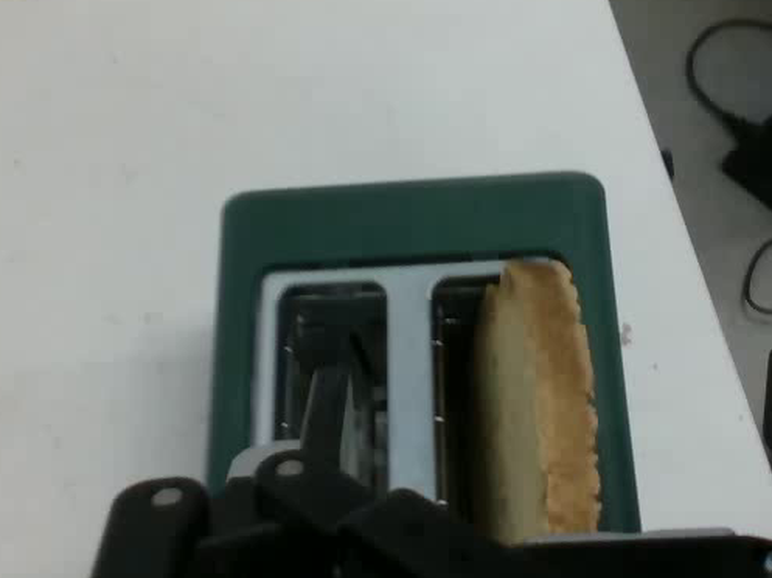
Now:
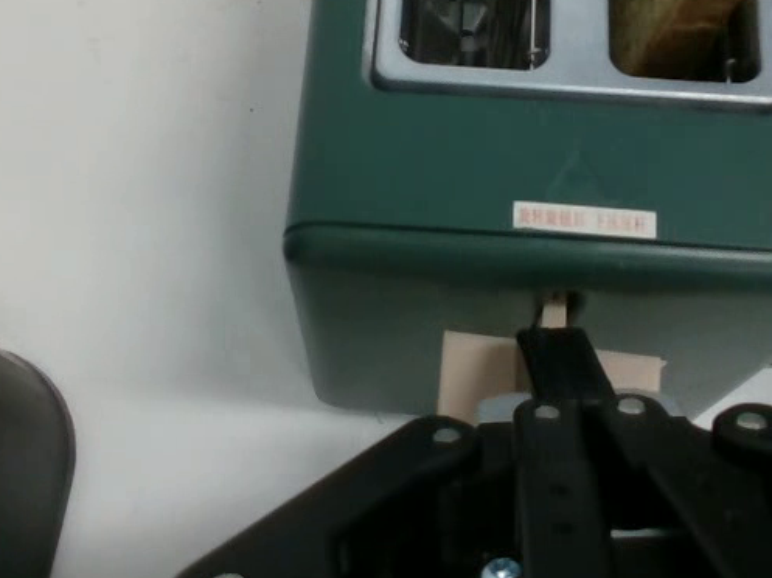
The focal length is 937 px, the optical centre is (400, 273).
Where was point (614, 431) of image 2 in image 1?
out of view
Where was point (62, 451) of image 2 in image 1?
out of view
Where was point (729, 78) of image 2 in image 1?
out of view
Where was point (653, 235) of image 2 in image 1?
out of view
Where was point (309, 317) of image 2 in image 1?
out of view
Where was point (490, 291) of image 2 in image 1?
out of view
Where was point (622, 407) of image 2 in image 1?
out of view
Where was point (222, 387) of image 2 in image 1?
out of view
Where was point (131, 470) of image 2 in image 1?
out of view
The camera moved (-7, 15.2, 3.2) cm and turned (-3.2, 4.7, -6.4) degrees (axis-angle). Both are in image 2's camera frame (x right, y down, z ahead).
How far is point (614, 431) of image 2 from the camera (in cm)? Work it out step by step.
Match in image 1: out of view, so can't triangulate
Depth: about 14.3 cm
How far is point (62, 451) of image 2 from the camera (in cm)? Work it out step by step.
Match in image 1: out of view, so can't triangulate
Depth: about 32.9 cm
